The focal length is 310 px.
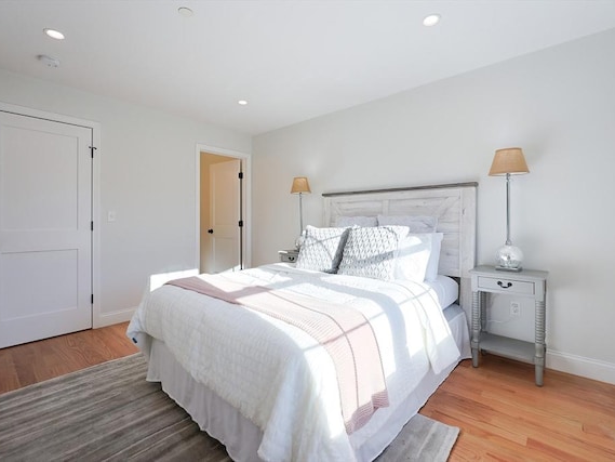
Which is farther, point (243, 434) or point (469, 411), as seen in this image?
point (469, 411)

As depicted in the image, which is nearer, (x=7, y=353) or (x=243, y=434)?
(x=243, y=434)

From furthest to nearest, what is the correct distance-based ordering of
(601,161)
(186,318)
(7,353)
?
(7,353), (601,161), (186,318)

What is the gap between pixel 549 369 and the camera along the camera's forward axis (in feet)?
7.88

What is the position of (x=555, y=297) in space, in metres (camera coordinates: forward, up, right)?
(2.38, -0.50, 1.87)

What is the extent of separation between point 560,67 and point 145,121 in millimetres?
3952

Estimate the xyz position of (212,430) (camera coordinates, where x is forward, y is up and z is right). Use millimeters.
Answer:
(1602, -1035, -497)

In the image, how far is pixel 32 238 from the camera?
2861 mm

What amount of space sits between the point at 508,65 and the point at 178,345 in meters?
3.16

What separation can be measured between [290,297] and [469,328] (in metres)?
1.75

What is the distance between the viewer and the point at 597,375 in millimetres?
2228

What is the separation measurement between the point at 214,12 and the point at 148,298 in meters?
1.89

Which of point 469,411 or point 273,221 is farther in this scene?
point 273,221

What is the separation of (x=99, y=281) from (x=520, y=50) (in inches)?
173

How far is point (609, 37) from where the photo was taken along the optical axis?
2.17 metres

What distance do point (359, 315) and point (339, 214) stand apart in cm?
218

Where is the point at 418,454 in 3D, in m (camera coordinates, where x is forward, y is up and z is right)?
(1.51, -1.08, 0.54)

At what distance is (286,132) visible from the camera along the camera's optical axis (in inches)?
167

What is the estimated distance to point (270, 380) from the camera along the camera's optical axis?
119 cm

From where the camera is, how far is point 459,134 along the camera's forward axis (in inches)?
110

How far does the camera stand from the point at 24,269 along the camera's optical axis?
9.31 feet

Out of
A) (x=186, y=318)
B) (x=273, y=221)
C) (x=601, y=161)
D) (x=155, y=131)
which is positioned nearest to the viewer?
(x=186, y=318)

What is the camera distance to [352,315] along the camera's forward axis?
148 centimetres
